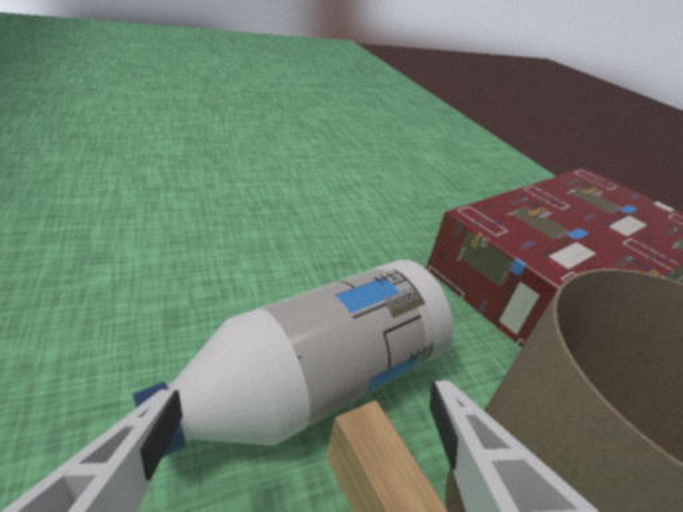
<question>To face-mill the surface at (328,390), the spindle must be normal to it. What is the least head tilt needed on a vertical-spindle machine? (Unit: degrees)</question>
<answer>68</answer>
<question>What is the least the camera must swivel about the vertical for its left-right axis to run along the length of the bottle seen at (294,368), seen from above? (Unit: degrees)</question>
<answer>34</answer>
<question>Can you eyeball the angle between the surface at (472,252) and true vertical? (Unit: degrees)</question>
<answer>0</answer>
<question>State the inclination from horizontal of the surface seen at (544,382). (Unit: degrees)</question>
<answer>90</answer>
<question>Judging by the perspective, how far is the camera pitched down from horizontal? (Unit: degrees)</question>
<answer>37</answer>
